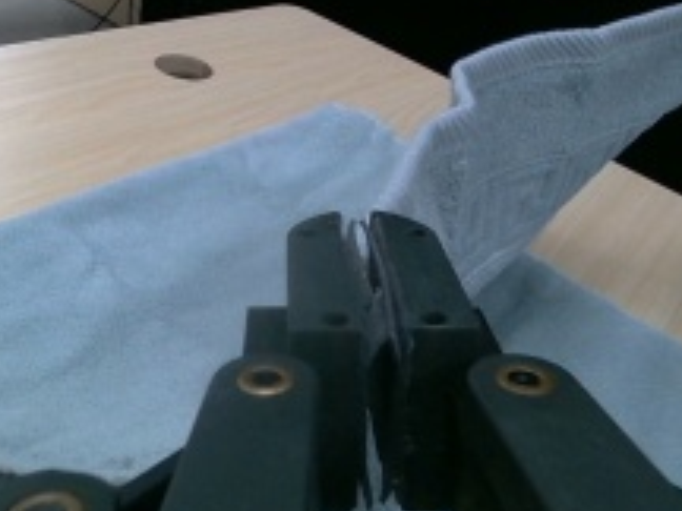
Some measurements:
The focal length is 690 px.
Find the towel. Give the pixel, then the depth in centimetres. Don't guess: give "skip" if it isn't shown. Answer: <143, 307>, 33.3 cm
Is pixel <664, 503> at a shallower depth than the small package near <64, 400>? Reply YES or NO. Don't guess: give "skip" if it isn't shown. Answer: skip
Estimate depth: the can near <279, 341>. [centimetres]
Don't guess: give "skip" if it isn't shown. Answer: skip
